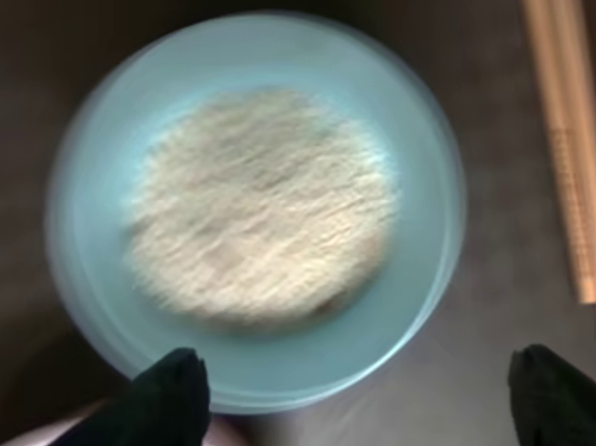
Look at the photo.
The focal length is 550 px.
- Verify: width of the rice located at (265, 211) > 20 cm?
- No
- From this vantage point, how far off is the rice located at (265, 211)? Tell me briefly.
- The depth of the rice located at (265, 211) is 19.8 cm.
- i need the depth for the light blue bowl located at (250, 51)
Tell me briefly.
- The light blue bowl located at (250, 51) sits 18.8 cm from the camera.
